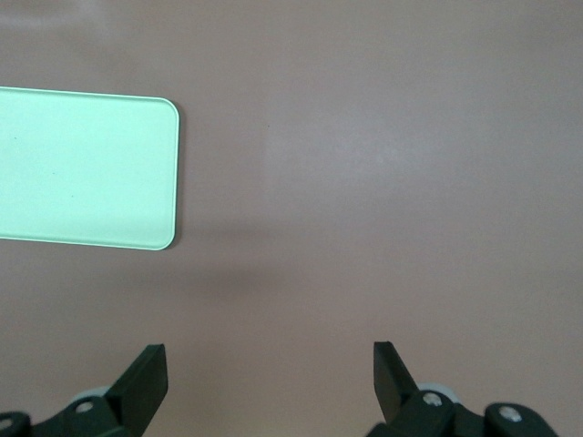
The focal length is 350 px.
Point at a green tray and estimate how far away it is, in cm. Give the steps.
Pixel: (87, 159)
Endpoints: (81, 243), (92, 93)
Span in pixels = √((92 - 81)² + (243 - 93)²) = 150 px
Physical span ≈ 26.7 cm
Depth = focal length · physical span / span in pixels = 350 · 26.7 / 150 = 62.3 cm
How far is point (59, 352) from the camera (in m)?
0.66
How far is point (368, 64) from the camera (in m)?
0.59
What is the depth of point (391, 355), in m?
0.13
